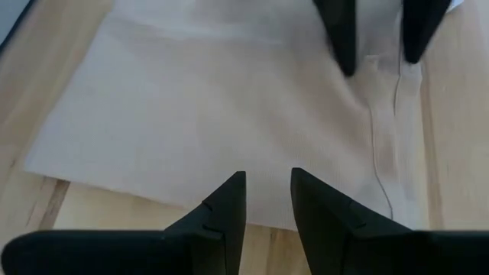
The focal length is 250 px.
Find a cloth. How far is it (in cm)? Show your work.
Pixel: (209, 95)
Edge pixels: (49, 114), (412, 114)
Span in pixels = 412 - 49 = 363 px
Real span ≈ 24.9 cm
Depth = focal length · real span / span in pixels = 250 · 24.9 / 363 = 17.1 cm
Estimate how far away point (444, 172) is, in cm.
14.3
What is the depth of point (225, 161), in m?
0.155
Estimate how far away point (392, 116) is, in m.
0.157
